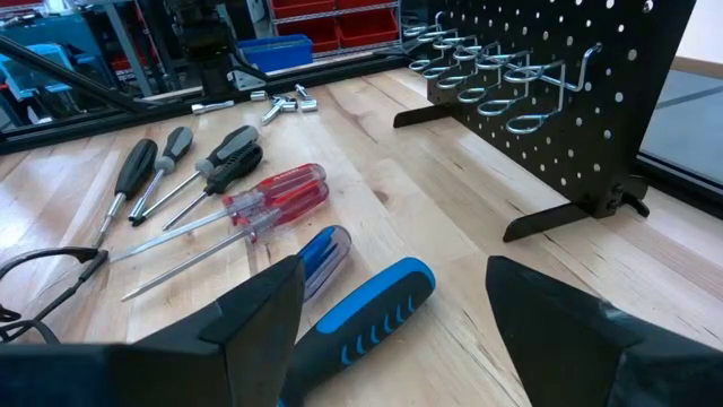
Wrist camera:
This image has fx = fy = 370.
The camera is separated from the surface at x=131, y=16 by 2.264 m.
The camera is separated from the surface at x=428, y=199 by 0.351 m.
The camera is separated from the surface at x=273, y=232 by 0.334 m.
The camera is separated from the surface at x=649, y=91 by 0.220 m.
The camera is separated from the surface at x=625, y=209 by 0.308 m.
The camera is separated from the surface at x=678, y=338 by 0.063 m.
